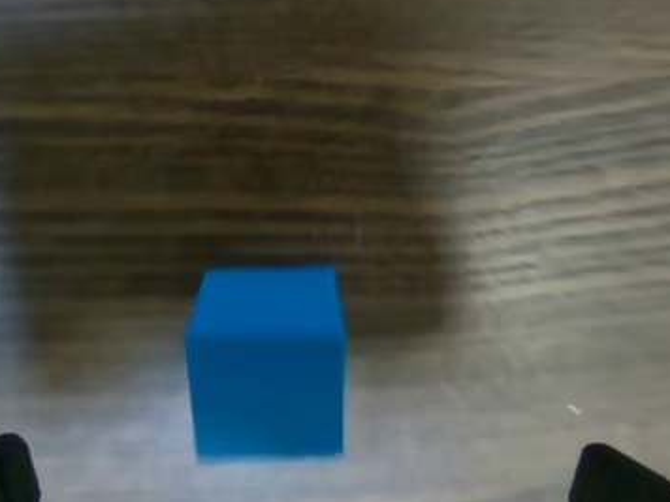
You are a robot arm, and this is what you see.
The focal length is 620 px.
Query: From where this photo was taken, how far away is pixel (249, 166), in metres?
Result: Roughly 0.114 m.
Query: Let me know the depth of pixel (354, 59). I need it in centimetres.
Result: Around 11.0 cm.
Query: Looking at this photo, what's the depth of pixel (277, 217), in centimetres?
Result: I'd estimate 11.8 cm.
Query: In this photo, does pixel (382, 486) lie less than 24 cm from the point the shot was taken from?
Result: Yes
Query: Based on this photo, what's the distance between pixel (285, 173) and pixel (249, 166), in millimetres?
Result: About 7 mm, straight-line.
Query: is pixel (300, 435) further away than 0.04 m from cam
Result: Yes
